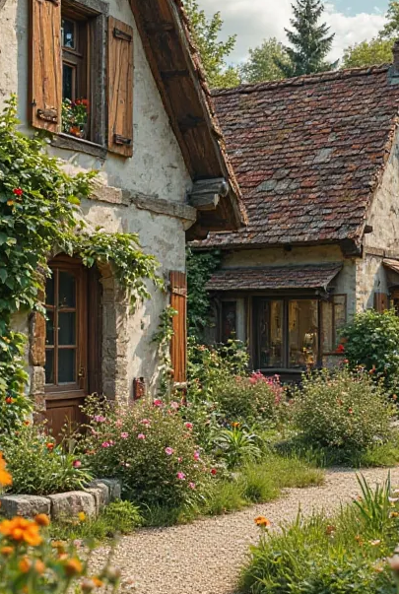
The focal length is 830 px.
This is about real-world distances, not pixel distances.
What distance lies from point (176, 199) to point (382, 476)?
4.17m

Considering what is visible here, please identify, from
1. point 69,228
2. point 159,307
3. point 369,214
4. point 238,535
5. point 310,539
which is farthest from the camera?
point 369,214

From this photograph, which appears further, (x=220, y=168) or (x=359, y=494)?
(x=220, y=168)

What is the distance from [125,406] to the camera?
353 inches

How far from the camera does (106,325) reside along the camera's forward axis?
30.6 ft

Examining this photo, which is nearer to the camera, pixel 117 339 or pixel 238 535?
pixel 238 535

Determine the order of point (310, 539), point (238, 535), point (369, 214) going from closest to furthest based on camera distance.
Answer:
point (310, 539)
point (238, 535)
point (369, 214)

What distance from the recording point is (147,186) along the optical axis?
9941 mm

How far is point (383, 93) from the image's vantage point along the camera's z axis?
54.4ft

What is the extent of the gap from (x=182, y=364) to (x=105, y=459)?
2.71m

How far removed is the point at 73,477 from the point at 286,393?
694 cm

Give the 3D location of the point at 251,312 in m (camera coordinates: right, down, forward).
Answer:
(0.97, 0.29, 15.46)

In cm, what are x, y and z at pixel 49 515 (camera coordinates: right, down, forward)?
(-115, 169, 656)

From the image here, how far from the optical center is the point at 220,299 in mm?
15711

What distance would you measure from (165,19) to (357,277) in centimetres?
641

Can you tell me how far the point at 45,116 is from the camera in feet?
26.8

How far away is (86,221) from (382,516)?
464cm

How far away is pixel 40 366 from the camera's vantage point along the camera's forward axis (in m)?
8.05

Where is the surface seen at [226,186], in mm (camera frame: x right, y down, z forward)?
(339, -1402, 10547)

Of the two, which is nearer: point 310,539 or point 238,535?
point 310,539

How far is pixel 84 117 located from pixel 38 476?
13.4 ft

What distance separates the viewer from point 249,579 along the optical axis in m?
5.60

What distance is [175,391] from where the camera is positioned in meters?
10.1
